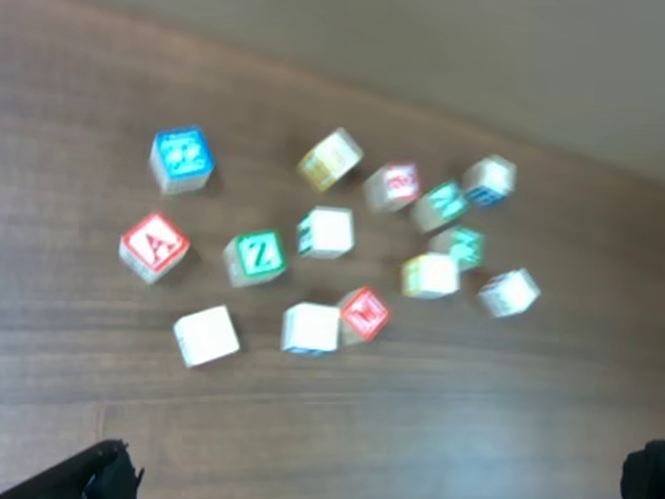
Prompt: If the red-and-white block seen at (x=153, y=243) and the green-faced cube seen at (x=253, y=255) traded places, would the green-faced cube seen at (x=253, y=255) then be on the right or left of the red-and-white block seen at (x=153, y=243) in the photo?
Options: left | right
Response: left

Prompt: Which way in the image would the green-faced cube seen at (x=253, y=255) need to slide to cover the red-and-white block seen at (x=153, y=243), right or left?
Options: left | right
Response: left

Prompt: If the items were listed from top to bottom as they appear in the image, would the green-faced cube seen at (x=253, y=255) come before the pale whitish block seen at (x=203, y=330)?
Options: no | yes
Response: yes

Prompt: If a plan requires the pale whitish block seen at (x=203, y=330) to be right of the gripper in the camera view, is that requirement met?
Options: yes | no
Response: no

